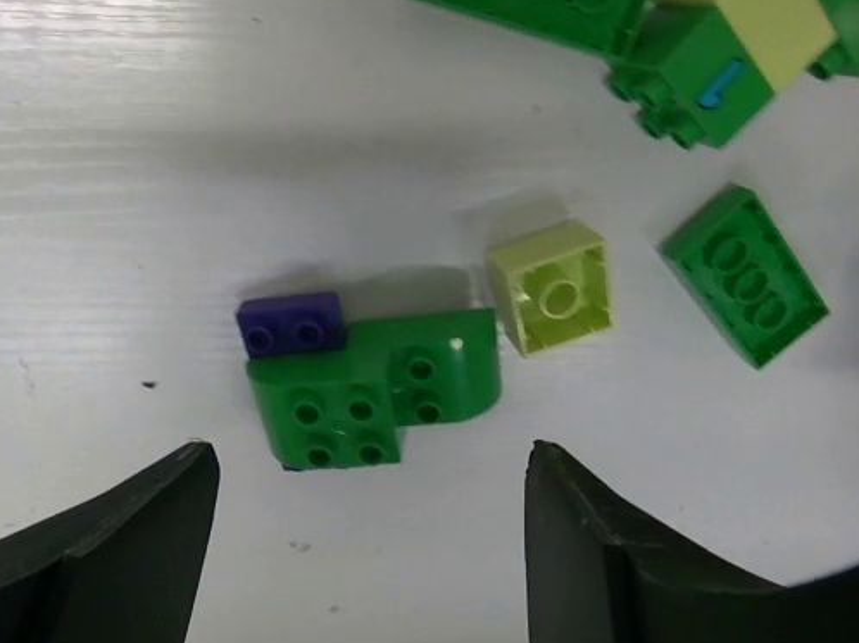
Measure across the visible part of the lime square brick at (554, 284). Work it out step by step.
Actual span ≈ 3.5 cm
Endpoints: (537, 234), (573, 338)
Apparent span = √((573 - 537)² + (338 - 234)²) = 110 px
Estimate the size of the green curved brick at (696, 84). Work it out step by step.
Actual span ≈ 3.8 cm
Endpoints: (642, 30), (741, 129)
Apparent span = √((741 - 642)² + (129 - 30)²) = 140 px
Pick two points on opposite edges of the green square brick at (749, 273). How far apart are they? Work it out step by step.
Actual span ≈ 3.3 cm
Endpoints: (706, 307), (788, 244)
Apparent span = √((788 - 706)² + (307 - 244)²) = 103 px
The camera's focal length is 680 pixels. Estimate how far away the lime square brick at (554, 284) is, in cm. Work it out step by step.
Depth = focal length × actual span / apparent span = 680 × 3.5 / 110 = 21.6 cm
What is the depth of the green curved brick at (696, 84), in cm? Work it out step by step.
Depth = focal length × actual span / apparent span = 680 × 3.8 / 140 = 18.5 cm
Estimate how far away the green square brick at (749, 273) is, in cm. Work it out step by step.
Depth = focal length × actual span / apparent span = 680 × 3.3 / 103 = 21.8 cm
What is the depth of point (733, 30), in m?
0.169
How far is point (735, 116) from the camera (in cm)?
18.1
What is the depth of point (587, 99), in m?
0.203
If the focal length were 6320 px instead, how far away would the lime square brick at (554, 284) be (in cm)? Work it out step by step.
Depth = focal length × actual span / apparent span = 6320 × 3.5 / 110 = 201.1 cm
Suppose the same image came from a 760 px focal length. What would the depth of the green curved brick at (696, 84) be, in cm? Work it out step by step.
Depth = focal length × actual span / apparent span = 760 × 3.8 / 140 = 20.6 cm
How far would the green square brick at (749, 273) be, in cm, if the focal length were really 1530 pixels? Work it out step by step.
Depth = focal length × actual span / apparent span = 1530 × 3.3 / 103 = 49.0 cm
